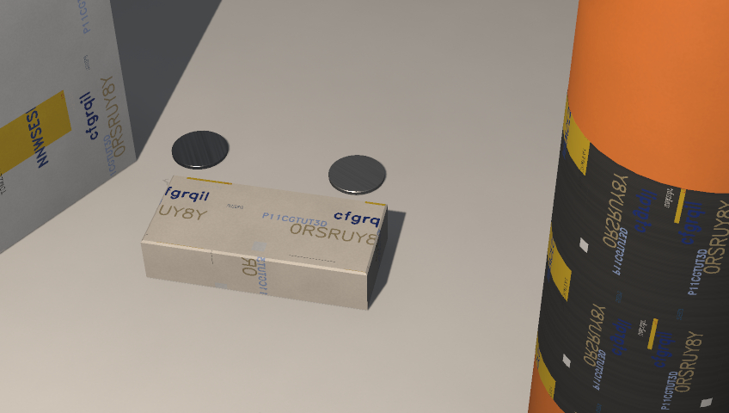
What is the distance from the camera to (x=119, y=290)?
0.519 m

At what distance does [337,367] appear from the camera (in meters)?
0.488

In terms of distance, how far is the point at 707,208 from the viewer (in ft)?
1.113

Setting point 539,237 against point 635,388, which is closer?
point 635,388

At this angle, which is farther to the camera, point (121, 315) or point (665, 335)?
point (121, 315)

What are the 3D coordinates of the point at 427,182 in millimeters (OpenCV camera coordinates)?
(28, -10, 565)

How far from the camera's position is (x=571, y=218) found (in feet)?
1.230

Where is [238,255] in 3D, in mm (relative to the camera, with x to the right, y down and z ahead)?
(-49, 19, 504)

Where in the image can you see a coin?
(357, 175)

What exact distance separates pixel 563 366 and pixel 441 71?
0.804 ft

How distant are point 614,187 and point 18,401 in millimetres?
246

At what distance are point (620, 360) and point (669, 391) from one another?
0.018m

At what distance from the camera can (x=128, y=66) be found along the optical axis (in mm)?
630

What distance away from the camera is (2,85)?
1.621 feet

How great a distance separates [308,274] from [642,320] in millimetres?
165

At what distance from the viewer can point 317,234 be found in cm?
51.1

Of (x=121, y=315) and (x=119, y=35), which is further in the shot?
(x=119, y=35)

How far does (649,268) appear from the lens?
35.9 centimetres
